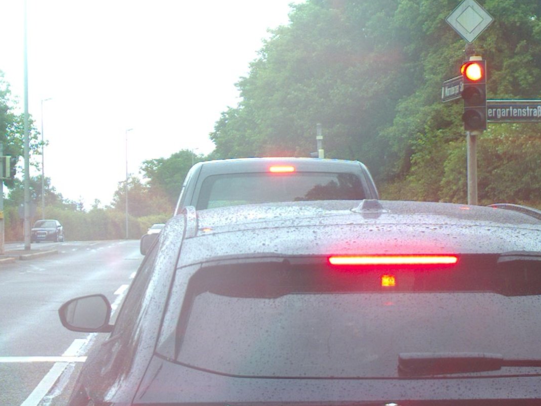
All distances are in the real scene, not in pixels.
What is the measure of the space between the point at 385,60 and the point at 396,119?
225cm

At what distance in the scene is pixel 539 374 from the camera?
4211 mm

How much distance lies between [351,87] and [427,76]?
5314 mm

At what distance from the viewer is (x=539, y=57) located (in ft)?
189

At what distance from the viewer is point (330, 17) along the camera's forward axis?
70.7 m

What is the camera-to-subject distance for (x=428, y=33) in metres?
63.9

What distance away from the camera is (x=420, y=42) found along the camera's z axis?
6682cm

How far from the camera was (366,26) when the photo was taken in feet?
219

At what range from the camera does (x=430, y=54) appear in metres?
68.3

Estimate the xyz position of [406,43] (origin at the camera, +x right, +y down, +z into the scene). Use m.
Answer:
(5.10, -5.96, 65.21)

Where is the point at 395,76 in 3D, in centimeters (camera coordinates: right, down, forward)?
(471, -473, 6530)

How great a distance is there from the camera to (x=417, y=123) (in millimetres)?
58453

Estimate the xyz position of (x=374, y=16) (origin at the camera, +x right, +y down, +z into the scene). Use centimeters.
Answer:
(400, -710, 6669)

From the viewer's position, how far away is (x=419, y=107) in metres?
59.8
